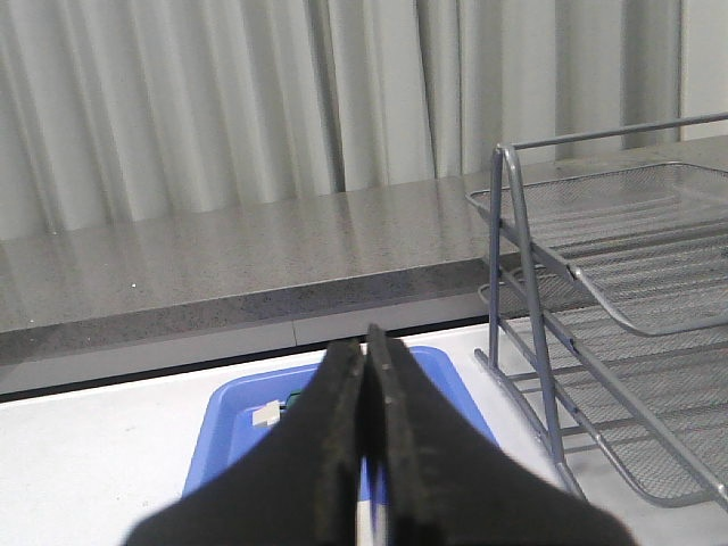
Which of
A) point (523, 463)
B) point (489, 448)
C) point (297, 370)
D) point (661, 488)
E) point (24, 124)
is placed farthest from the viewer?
point (24, 124)

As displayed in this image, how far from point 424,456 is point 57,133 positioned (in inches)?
52.33

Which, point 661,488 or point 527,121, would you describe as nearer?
point 661,488

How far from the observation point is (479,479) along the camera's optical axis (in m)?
0.069

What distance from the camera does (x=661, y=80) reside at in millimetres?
1300

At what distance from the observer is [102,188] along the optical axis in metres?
1.273

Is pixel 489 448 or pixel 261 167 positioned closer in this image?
pixel 489 448

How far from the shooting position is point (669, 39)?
1.267m

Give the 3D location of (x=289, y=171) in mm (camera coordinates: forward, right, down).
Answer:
(1326, -180, -182)

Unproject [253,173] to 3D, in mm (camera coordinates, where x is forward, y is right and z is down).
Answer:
(1292, -259, -172)

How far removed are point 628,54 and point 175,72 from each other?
1.013 meters

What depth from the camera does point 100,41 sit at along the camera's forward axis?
3.781ft

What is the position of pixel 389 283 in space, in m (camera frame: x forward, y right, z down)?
(0.730, 0.032, 0.047)

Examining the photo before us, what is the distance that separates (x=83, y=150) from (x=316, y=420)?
4.338ft

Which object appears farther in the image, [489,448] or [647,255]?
[647,255]

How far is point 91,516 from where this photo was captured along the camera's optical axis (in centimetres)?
49.3

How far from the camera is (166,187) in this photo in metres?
1.290

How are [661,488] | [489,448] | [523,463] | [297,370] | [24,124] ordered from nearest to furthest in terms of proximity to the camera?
[489,448], [661,488], [523,463], [297,370], [24,124]

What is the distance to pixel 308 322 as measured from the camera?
0.739 metres

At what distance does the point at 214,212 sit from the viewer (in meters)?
1.281

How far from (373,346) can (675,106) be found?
56.82 inches

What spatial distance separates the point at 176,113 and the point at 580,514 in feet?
4.202
